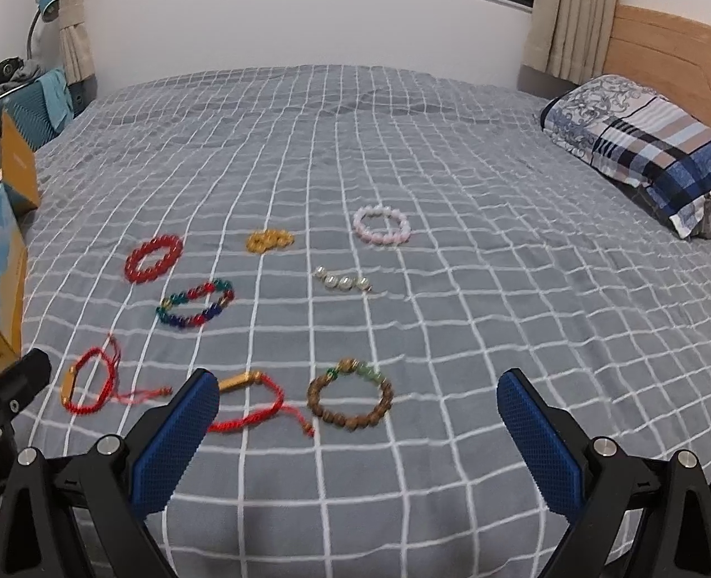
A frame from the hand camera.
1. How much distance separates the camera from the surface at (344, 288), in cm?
The camera is 32.0 cm from the surface at (344, 288).
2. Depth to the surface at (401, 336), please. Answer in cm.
Around 28.5 cm.
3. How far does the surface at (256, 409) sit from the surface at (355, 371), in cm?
About 7.9 cm.
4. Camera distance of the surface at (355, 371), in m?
Approximately 0.254 m.
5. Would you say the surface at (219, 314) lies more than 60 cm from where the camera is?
no
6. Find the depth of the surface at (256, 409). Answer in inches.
Close to 8.8 in.
